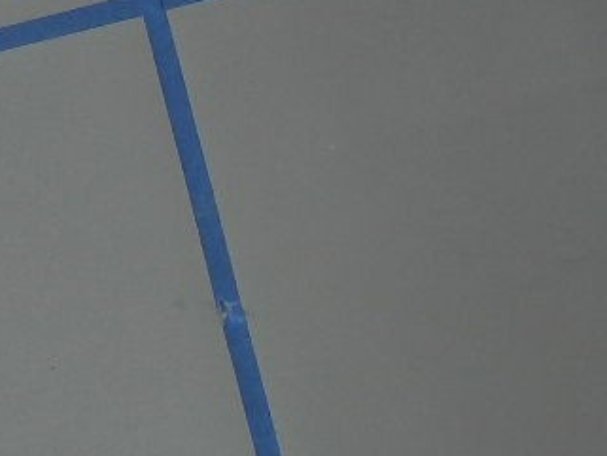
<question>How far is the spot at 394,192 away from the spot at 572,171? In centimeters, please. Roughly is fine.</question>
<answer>8</answer>
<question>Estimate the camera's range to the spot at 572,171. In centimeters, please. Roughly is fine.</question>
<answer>37</answer>
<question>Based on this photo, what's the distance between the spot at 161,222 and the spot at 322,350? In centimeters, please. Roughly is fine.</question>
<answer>9</answer>
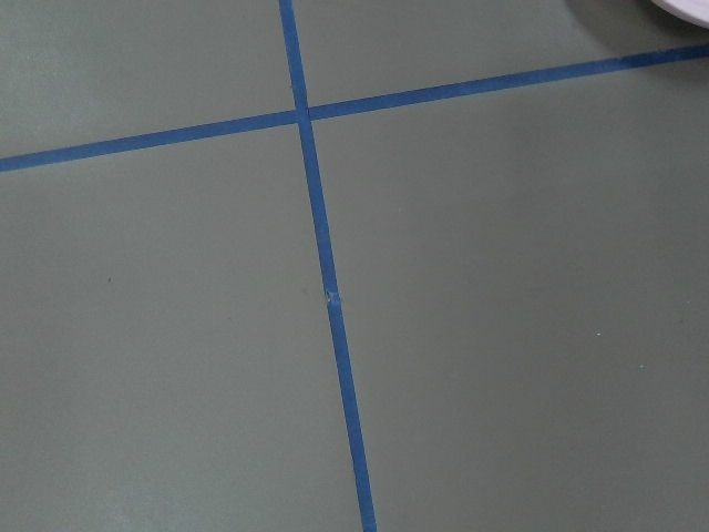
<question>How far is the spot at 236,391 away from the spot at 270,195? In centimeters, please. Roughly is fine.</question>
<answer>15</answer>
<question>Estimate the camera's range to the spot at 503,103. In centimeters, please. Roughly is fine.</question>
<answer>37</answer>
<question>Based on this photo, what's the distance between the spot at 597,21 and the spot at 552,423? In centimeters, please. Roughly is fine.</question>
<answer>29</answer>
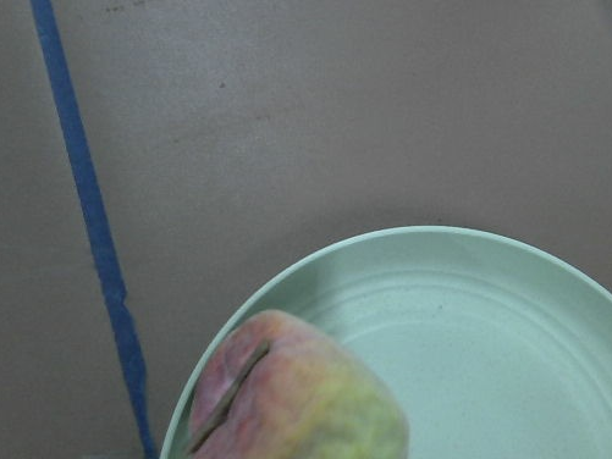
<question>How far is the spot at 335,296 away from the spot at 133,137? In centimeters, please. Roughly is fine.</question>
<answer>12</answer>
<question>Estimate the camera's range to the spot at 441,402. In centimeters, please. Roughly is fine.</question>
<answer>25</answer>
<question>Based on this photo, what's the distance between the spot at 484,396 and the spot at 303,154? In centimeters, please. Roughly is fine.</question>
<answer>14</answer>
